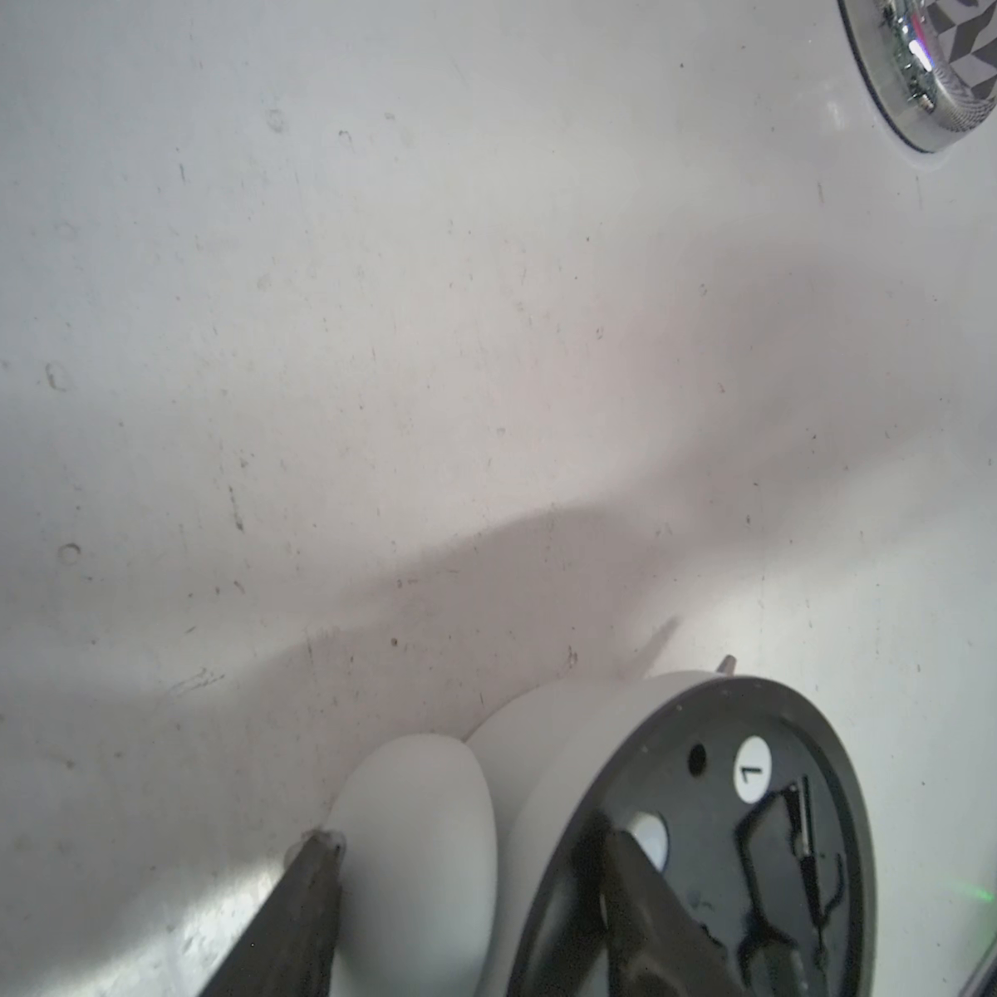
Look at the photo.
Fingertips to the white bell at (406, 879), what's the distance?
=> Roughly 1.0 cm.
